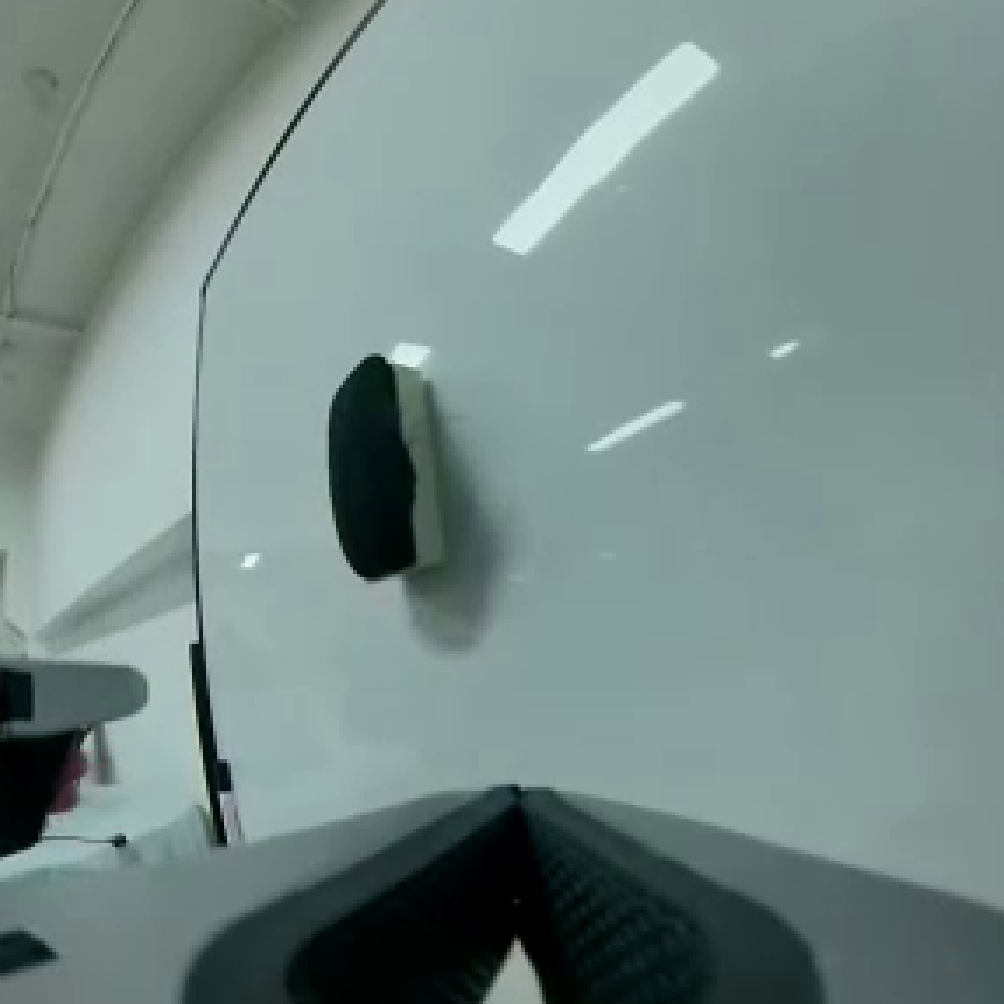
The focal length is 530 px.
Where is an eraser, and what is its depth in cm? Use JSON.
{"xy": [379, 474], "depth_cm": 24.7}
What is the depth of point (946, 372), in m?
0.117
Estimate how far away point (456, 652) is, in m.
0.253
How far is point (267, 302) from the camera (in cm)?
48.8
